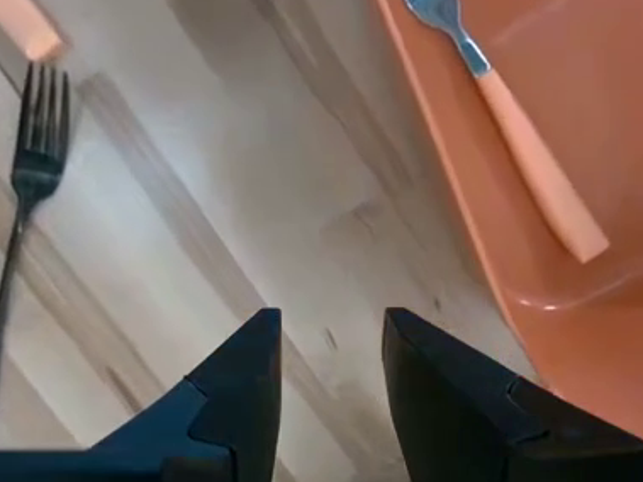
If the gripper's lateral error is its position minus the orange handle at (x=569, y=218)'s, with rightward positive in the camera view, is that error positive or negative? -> negative
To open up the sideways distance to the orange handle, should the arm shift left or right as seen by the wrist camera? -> left
